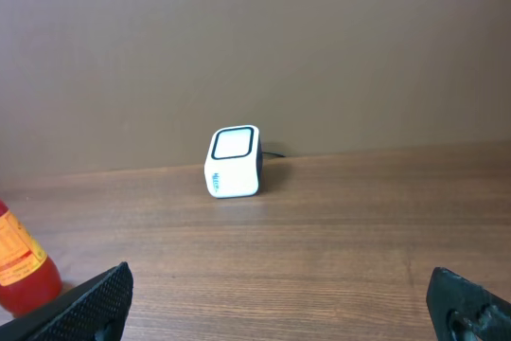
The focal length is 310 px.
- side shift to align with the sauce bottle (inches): 11 left
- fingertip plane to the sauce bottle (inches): 7
